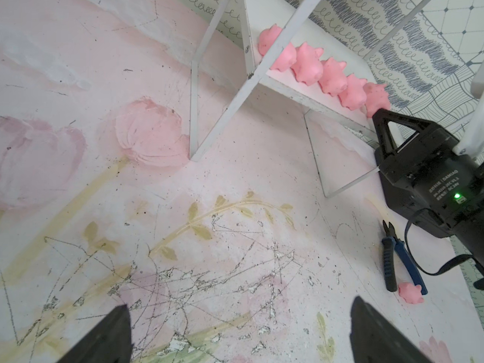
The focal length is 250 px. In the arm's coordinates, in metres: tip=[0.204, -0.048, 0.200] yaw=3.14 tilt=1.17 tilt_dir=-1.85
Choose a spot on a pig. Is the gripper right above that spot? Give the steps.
Pig: pixel (333, 82)
Going straight down, the gripper lands at: (128, 349)
Gap right in the picture: about 0.130 m
Gap up in the picture: about 0.240 m
Picture right, in the arm's axes = (cos(yaw), sin(yaw)) = (cos(3.14), sin(3.14)) = (-1.000, 0.002)
Picture up, in the arm's axes = (-sin(yaw), cos(yaw)) = (-0.002, -1.000)
Move = gap right * picture right + gap up * picture up = 0.130 * (-1.000, 0.002) + 0.240 * (-0.002, -1.000) = (-0.130, -0.240) m
Goal = tip + move = (0.204, -0.048) + (-0.130, -0.240) = (0.074, -0.288) m
Distance to move = sqrt((-0.130)^2 + (-0.240)^2) = 0.273 m
Lined up (within 0.02 m)? 0.273 >= 0.02, so no
